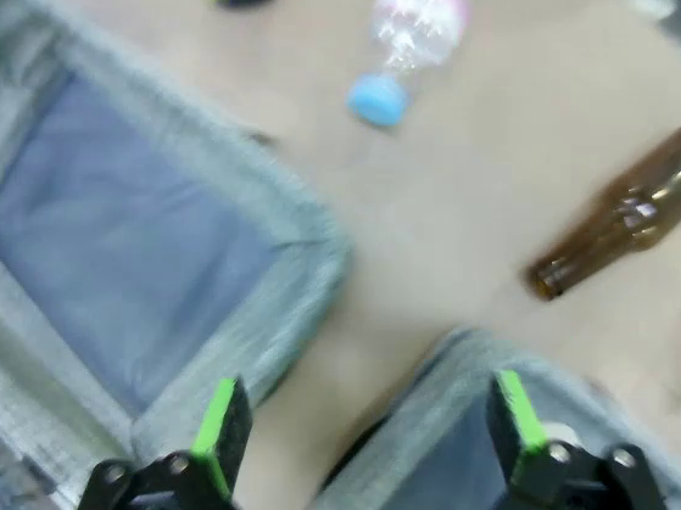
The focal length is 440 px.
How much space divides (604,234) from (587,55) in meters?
0.150

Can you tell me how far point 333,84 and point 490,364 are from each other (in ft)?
0.671

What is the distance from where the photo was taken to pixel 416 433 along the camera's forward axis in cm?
18.6

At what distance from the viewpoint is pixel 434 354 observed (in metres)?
0.268

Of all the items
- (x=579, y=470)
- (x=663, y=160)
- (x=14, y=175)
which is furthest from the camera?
(x=14, y=175)

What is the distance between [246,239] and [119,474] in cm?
19.8

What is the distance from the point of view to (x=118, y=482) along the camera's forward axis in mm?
82

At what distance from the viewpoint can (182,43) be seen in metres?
0.289

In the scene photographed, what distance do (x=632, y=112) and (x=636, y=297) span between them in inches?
5.62

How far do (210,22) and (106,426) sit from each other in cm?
29.8

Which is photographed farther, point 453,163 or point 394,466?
point 453,163

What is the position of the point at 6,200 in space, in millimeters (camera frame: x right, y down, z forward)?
(-261, -45, 275)

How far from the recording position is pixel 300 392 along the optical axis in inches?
10.77

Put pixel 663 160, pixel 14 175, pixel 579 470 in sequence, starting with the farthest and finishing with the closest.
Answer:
pixel 14 175 > pixel 663 160 > pixel 579 470

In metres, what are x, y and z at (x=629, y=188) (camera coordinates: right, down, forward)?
(0.186, -0.045, 0.241)

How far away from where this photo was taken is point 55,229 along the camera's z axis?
277mm

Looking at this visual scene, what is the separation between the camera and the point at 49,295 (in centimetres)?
27.5

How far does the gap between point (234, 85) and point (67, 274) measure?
0.179 meters

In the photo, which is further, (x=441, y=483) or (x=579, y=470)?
(x=441, y=483)

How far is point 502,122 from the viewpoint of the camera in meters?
0.280

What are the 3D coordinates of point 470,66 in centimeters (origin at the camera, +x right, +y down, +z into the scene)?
(9.0, -13.4, 28.3)

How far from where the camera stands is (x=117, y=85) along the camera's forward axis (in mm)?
270

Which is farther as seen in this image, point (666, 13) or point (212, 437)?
point (666, 13)
